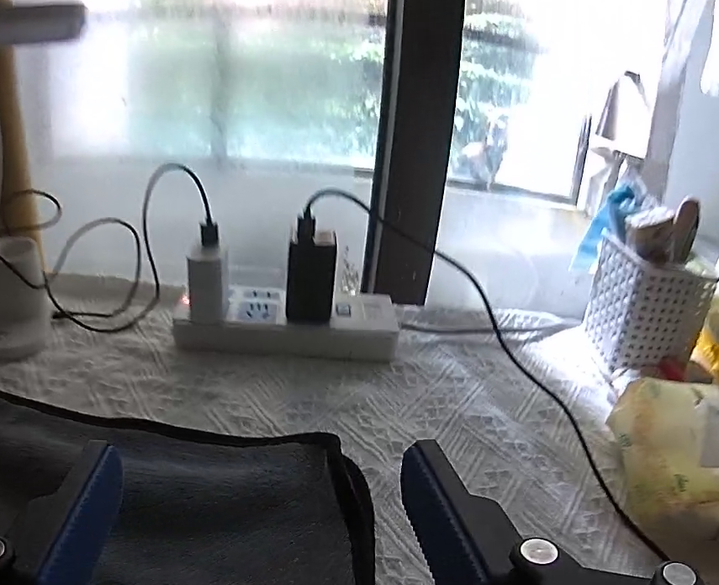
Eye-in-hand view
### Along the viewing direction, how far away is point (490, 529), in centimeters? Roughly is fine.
It's 9 cm away.

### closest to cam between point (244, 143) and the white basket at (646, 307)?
The white basket at (646, 307) is closest.

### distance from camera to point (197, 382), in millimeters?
Close to 376 mm.

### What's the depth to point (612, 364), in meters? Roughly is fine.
The depth is 0.43 m.

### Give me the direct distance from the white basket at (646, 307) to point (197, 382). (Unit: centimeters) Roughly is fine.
~38 cm

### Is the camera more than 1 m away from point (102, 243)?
No.

